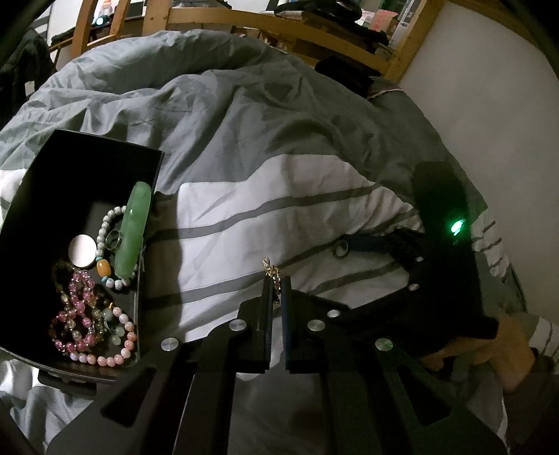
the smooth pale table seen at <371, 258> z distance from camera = not found
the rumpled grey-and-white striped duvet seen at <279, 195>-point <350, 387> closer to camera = point <350, 387>
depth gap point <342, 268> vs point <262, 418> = 131 mm
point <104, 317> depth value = 117 mm
